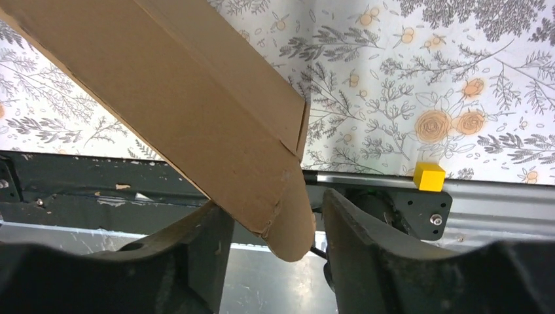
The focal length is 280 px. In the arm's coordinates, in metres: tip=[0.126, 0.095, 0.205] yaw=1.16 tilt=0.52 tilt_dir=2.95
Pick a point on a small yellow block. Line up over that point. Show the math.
Small yellow block: pixel (429, 179)
Where the gripper would land: (301, 114)
Offset right in the picture ≈ 0.149 m
Offset up in the picture ≈ -0.069 m
Picture right, in the arm's axes = (cos(yaw), sin(yaw)) = (cos(1.16), sin(1.16)) = (0.399, 0.917)
Picture up, in the arm's axes = (-sin(yaw), cos(yaw)) = (-0.917, 0.399)
Move = offset right * picture right + offset up * picture up = 0.149 * (0.399, 0.917) + (-0.069) * (-0.917, 0.399) = (0.123, 0.109) m
New position = tip + move = (0.126, 0.095) + (0.123, 0.109) = (0.249, 0.204) m
Length of the move = sqrt(0.123^2 + 0.109^2) = 0.164 m
Lined up before moving (within 0.02 m)? 0.164 >= 0.02, so no
